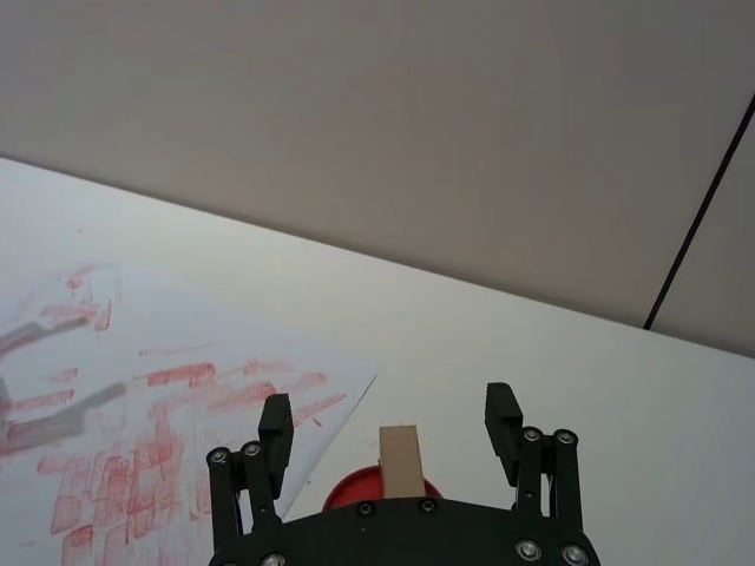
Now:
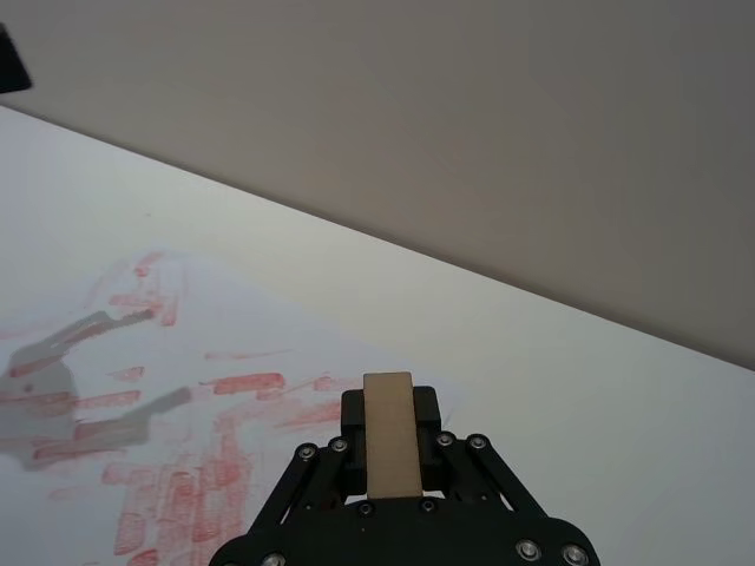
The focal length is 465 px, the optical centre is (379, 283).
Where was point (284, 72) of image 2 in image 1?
[205, 89]
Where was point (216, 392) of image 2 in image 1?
[149, 384]
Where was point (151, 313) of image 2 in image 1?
[84, 319]
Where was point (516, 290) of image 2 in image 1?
[431, 275]
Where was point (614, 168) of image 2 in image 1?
[503, 158]
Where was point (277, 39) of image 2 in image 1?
[195, 58]
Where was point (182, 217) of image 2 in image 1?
[113, 231]
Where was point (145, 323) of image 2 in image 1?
[78, 329]
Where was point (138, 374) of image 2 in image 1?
[72, 375]
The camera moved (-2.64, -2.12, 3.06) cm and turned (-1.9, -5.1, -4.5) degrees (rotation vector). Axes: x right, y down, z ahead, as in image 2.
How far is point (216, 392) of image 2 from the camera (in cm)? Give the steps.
In image 1: (149, 384)
Lens distortion: small
Without the rotation = (149, 384) rotated by (1.9, 5.1, 4.5) degrees = (193, 348)
Shift in y = 348 - 392 = -44 px
Pixels from centre = 348 - 283 = 65 px
Depth = (focal length · move down - pixels from centre · move ahead) / shift = (465 · (-2.12) - 65 · 3.06) / (-44) = (-985.8 - 198.9) / (-44) = -1184.7 / (-44) = 26.9 cm
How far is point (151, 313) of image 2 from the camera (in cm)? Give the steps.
In image 1: (84, 319)
Lens distortion: small
Without the rotation = (84, 319) rotated by (1.9, 5.1, 4.5) degrees = (138, 282)
Shift in y = 282 - 313 = -31 px
Pixels from centre = 282 - 283 = -1 px
Depth = (focal length · move down - pixels from centre · move ahead) / shift = (465 · (-2.12) - (-1) · 3.06) / (-31) = (-985.8 - (-3.06)) / (-31) = -982.74 / (-31) = 31.7 cm
